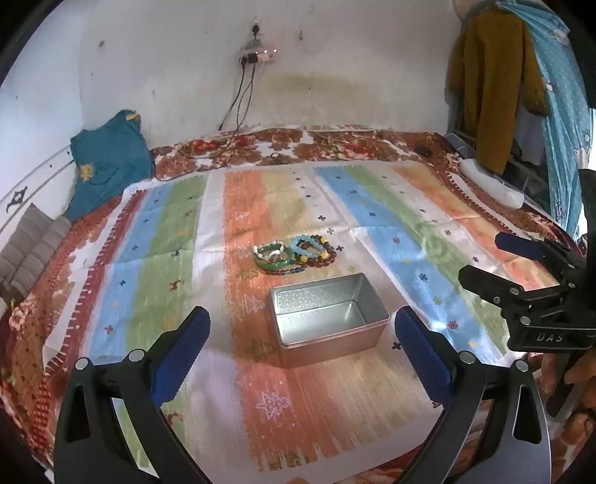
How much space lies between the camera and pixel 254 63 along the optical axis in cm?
74.2

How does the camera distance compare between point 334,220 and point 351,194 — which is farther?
point 351,194

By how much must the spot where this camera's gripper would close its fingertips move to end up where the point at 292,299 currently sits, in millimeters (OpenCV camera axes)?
(-13, 42, 187)

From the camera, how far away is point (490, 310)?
32.7 centimetres

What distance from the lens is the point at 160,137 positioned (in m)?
0.864

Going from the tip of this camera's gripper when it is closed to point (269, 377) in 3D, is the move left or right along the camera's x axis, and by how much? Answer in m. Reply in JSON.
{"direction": "left", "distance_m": 0.042}

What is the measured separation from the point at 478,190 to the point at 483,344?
0.806m

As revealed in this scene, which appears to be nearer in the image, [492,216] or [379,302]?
[379,302]

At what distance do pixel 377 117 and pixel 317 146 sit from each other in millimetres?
435

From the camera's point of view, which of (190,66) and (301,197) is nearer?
(301,197)

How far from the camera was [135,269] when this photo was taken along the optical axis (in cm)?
37.8

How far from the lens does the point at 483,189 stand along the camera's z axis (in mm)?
780

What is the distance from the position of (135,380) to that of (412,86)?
55.74 inches

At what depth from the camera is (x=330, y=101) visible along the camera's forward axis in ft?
3.101

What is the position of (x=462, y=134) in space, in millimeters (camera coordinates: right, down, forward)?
(952, -656, 994)

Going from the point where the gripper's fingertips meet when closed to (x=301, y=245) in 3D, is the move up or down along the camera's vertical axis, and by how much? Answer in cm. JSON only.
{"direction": "up", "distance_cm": 3.4}

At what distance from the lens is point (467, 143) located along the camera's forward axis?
0.976 metres

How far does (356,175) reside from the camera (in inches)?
30.04

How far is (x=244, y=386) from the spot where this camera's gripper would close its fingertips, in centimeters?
19.2

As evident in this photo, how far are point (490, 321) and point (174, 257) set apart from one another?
0.636 metres

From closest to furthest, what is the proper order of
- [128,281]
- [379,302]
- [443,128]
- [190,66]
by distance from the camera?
1. [379,302]
2. [128,281]
3. [190,66]
4. [443,128]

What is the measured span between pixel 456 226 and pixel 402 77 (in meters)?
0.898

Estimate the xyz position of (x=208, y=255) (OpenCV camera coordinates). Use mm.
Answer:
(-183, 21, 424)

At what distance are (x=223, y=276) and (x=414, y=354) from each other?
1.176 feet

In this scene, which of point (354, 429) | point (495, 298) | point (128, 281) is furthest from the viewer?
point (128, 281)

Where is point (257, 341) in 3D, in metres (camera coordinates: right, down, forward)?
(-0.062, 0.134, 0.294)

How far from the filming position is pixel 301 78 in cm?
84.6
